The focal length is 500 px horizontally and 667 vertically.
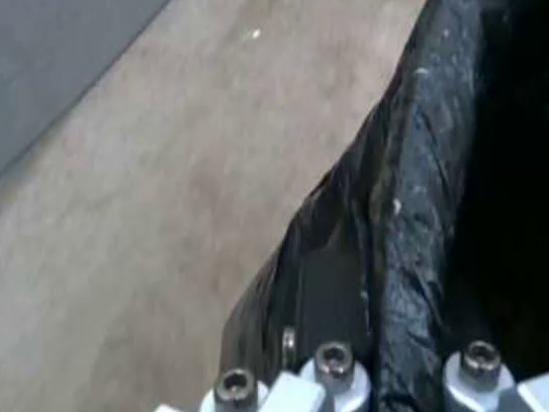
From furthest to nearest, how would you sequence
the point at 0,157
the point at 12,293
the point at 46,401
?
the point at 0,157, the point at 12,293, the point at 46,401

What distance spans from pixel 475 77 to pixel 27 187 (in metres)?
0.542

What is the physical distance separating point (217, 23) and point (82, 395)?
406mm

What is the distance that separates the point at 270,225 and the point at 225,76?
18.5 centimetres

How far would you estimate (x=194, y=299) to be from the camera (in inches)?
19.56

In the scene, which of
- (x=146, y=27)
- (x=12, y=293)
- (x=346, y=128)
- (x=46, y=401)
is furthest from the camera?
(x=146, y=27)

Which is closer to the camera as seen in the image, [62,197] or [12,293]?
[12,293]

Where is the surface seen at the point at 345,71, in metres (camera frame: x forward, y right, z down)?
(0.662, 0.097, -0.134)

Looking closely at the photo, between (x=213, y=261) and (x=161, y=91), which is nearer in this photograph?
(x=213, y=261)

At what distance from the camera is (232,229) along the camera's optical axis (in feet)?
1.763

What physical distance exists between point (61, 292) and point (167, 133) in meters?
0.180

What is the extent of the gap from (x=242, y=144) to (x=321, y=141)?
0.094 metres

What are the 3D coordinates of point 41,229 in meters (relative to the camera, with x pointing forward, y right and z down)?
(0.532, -0.235, 0.019)

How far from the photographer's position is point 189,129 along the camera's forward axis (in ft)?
1.980

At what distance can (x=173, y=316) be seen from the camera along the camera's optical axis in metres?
0.488

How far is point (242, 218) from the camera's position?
1.787ft

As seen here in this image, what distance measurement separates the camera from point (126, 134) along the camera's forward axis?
0.597 meters

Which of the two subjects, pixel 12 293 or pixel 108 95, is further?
pixel 108 95

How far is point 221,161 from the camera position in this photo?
0.581 meters

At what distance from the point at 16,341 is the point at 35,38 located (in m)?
0.227

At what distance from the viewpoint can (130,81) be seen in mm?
639

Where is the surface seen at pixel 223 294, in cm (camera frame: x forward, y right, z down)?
(50.1, -4.9, 6.6)

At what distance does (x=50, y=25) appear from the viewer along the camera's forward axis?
54.2cm
